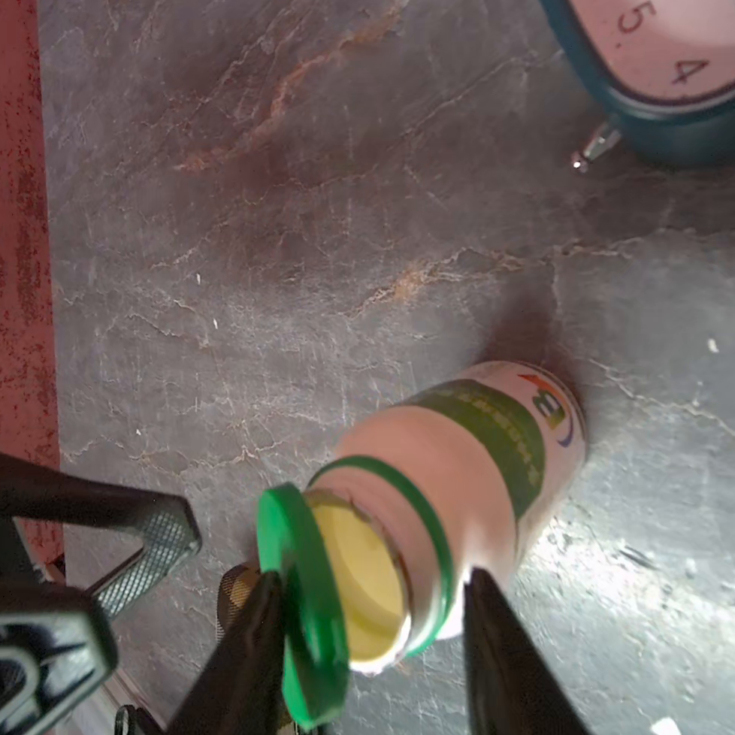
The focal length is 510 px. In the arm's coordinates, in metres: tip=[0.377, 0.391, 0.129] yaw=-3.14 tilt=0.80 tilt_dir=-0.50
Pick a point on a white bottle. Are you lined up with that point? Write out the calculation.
White bottle: at (434, 497)
Going straight down, the gripper lands at: (362, 604)
Error right in the picture: about 0.002 m
Error up in the picture: about 0.013 m
Picture right, in the arm's axes = (cos(yaw), sin(yaw)) = (cos(-3.14), sin(-3.14)) = (-1.000, -0.002)
Picture up, in the arm's axes = (-sin(yaw), cos(yaw)) = (0.002, -1.000)
Move = error right * picture right + error up * picture up = 0.002 * (-1.000, -0.002) + 0.013 * (0.002, -1.000) = (-0.002, -0.013) m
Target = tip + move = (0.377, 0.391) + (-0.002, -0.013) = (0.375, 0.378) m
Length of the move = sqrt((-0.002)^2 + (-0.013)^2) = 0.013 m
Lined up (within 0.02 m)? 0.013 < 0.02, so yes
